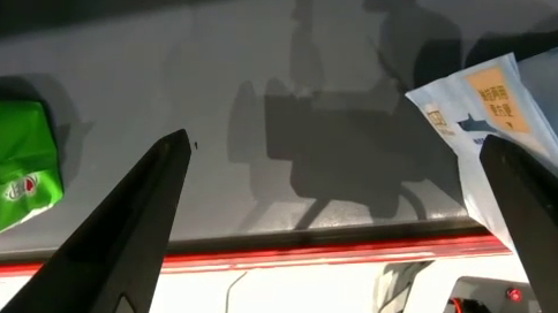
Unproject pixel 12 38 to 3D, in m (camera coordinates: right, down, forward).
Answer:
(-0.159, -0.071, 0.243)

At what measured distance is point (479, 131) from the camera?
0.13 metres

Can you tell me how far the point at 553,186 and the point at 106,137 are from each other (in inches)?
8.60

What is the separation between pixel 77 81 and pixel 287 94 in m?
0.12

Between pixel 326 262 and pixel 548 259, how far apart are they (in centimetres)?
12.7

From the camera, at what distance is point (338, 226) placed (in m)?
0.20

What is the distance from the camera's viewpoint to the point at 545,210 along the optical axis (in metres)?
0.09

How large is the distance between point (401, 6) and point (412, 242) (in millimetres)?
122

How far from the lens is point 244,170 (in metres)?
0.21

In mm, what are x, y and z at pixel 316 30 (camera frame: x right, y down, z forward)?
(20, -66, 201)

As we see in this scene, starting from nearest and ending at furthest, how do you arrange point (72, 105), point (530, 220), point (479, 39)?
1. point (530, 220)
2. point (479, 39)
3. point (72, 105)

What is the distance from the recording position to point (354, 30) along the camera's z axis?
0.643 feet

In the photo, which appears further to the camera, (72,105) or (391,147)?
(72,105)

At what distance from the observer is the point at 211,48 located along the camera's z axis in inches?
8.42

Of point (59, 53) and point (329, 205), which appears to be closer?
point (329, 205)

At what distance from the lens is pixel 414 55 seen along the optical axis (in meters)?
0.19

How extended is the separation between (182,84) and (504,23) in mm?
170

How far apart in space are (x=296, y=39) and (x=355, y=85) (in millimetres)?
40

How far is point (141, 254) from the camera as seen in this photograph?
0.314ft

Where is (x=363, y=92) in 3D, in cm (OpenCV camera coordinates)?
(4.5, -3.3, 19.5)

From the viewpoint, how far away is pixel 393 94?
7.54 inches

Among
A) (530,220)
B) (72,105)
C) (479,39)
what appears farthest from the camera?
(72,105)
